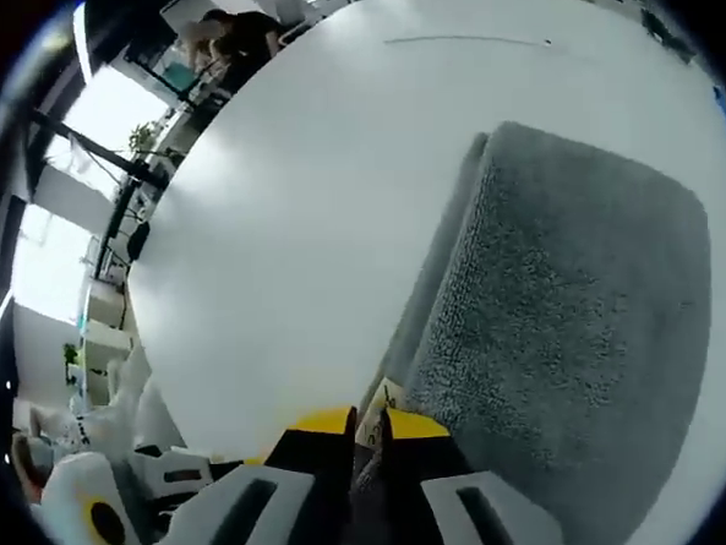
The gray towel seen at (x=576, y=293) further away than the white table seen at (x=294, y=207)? No
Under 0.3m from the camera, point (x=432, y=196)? Yes
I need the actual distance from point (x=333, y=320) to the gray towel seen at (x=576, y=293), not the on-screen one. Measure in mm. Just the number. 133
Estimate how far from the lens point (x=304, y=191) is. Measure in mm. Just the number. 208
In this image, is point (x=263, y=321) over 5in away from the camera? Yes
